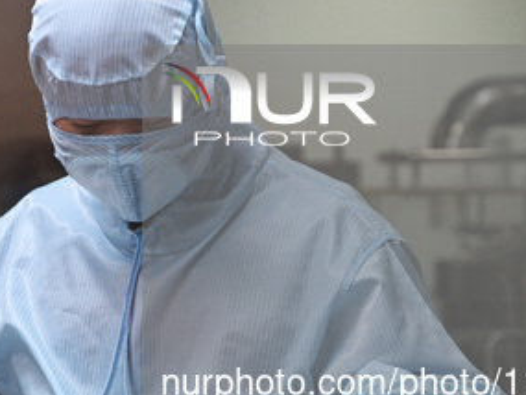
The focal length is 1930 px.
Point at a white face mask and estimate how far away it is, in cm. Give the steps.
Position in the image: (133, 165)
Endpoints: (63, 167), (205, 165)
Span in pixels = √((205 - 63)² + (167 - 165)²) = 142 px
True span ≈ 16.4 cm
Distance = focal length · true span / span in pixels = 1930 · 16.4 / 142 = 222.9 cm
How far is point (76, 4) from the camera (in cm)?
219.3
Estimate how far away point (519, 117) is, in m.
2.057
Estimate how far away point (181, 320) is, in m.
2.229
